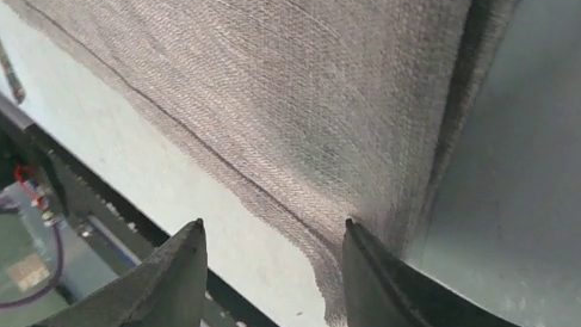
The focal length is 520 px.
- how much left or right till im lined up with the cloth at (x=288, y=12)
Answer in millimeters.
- right: 4 millimeters
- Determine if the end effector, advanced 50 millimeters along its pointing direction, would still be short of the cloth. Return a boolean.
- false
